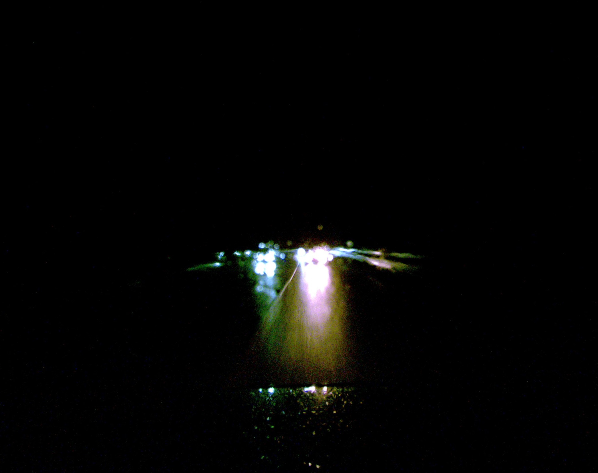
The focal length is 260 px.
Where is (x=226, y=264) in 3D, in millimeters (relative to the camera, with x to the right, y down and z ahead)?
(-9326, 3651, 33534)

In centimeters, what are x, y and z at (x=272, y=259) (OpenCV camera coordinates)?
(-387, 334, 3770)

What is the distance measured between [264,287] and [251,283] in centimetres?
163

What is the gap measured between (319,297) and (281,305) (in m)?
1.77

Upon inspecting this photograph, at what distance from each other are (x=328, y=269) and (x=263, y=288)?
9433 mm

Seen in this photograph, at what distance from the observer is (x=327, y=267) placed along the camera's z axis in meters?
21.6

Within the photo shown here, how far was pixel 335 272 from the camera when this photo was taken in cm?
1748

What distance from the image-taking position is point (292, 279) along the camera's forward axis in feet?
46.3

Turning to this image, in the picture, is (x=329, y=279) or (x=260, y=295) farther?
(x=329, y=279)

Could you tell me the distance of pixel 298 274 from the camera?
54.7ft

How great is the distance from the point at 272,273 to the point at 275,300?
1034 centimetres

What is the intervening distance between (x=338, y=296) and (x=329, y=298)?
59 cm

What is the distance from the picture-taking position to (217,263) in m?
30.3

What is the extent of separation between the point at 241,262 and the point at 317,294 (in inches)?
1239

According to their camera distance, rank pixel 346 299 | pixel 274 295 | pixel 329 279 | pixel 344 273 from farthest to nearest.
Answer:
pixel 344 273
pixel 329 279
pixel 274 295
pixel 346 299

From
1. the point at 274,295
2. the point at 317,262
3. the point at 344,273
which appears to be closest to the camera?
the point at 274,295

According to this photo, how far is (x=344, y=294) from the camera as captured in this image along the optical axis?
30.7ft

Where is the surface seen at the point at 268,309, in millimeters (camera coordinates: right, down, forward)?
(-883, 2110, 7476)

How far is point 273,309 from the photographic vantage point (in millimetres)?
7416

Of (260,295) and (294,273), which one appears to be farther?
(294,273)

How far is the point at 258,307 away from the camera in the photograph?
25.3 feet

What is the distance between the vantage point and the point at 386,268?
1290 cm
